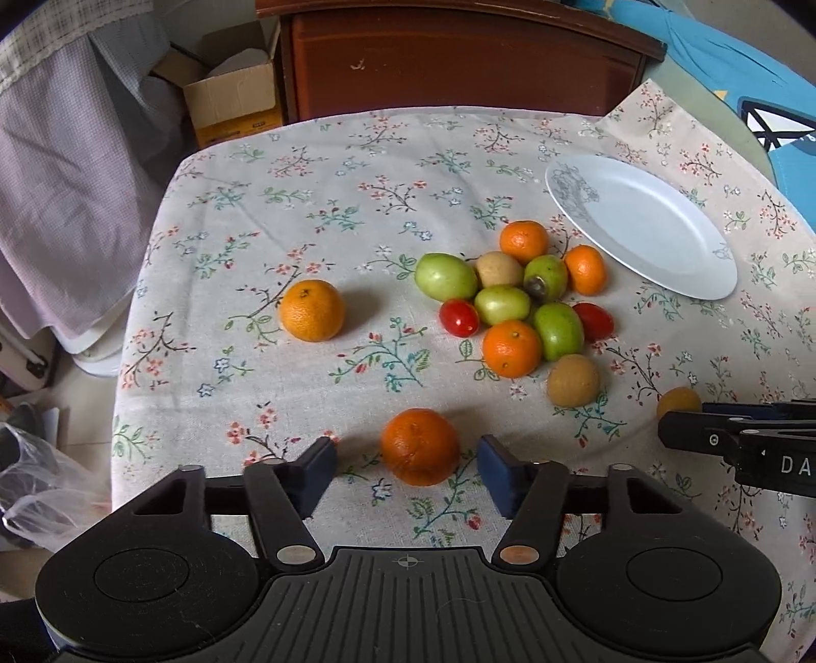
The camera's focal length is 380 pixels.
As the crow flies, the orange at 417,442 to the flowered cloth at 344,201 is twenty-one centimetres.
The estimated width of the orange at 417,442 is three centimetres.
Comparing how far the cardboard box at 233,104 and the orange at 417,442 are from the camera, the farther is the cardboard box.
